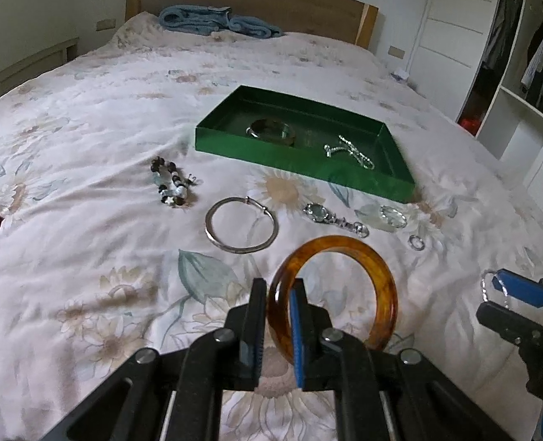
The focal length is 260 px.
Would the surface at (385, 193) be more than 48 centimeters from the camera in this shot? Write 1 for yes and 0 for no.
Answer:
0
